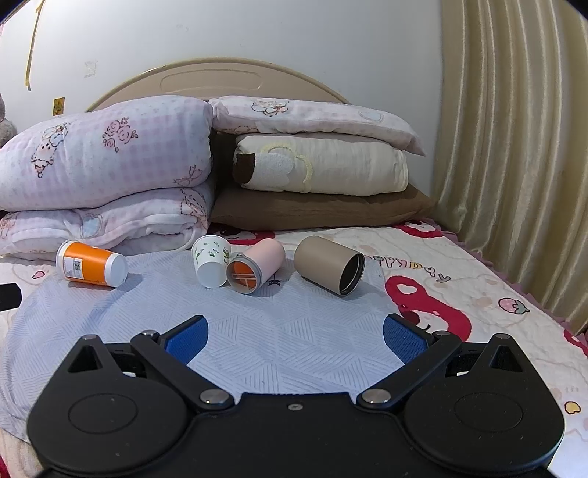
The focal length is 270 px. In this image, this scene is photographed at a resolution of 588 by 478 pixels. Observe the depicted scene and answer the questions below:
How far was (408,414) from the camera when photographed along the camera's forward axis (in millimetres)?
49

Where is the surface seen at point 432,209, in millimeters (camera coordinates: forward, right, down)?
(789, 443, -151)

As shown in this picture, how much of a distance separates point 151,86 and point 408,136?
947mm

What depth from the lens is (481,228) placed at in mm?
952

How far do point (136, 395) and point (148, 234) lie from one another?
568 mm

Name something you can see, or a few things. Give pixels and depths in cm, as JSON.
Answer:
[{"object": "light blue mat", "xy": [294, 331], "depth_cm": 36.1}, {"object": "orange cup", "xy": [90, 267], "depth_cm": 37.7}, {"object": "tan cup", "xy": [329, 265], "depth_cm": 42.5}, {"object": "beige curtain", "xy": [515, 147], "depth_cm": 70.8}]

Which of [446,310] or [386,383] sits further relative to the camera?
[446,310]

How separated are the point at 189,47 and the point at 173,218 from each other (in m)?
0.855

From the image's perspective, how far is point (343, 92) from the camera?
3.350ft

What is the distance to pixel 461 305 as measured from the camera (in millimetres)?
458

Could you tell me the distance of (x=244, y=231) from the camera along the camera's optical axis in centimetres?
71.6

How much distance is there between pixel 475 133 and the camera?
2.963 feet

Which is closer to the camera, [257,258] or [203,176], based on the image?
[257,258]

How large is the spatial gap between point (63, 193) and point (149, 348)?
2.008ft

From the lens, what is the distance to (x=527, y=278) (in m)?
0.620

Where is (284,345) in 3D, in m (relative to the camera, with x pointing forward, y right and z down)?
(0.336, -0.012, 0.114)

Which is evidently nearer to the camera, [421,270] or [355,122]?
[421,270]

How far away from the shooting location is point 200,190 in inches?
25.66
